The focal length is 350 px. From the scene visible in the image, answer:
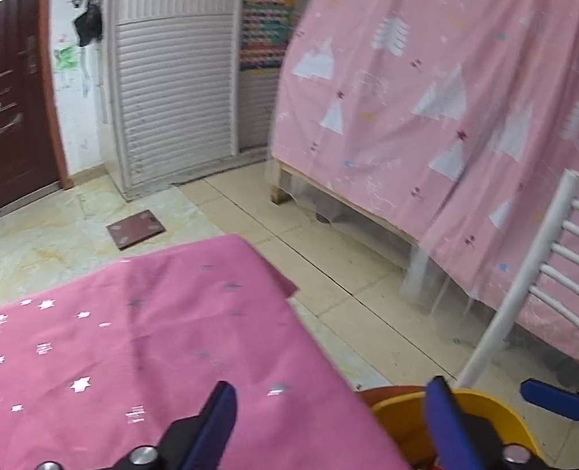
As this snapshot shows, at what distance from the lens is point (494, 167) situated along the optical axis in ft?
3.205

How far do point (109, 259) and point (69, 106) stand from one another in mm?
1252

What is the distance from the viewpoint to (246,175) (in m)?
2.195

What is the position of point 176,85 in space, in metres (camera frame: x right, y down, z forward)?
(-0.641, -0.854, 1.777)

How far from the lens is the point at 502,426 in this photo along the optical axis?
0.937 ft

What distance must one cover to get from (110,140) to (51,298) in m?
1.900

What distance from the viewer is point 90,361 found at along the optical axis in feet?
0.657

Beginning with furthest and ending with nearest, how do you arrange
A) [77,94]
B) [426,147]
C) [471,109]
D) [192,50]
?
[77,94]
[192,50]
[426,147]
[471,109]

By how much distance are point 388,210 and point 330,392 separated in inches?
46.61

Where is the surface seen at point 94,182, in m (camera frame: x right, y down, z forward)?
(-1.359, -0.416, 2.171)

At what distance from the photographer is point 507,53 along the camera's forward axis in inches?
34.31

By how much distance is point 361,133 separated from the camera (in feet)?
4.397

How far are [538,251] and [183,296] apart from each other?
440 millimetres

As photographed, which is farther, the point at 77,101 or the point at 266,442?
the point at 77,101

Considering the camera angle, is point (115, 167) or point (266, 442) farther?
point (115, 167)

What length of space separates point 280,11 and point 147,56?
89.5cm

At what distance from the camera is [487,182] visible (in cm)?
99.8

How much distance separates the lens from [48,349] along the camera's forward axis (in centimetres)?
20.4

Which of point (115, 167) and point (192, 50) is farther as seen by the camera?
point (115, 167)

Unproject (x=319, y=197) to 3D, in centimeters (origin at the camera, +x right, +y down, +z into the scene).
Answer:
(13.8, -17.8, 164.8)

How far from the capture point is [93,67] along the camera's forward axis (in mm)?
1652

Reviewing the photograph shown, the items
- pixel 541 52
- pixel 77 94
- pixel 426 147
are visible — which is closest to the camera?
pixel 541 52

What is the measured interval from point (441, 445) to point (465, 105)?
1205 millimetres
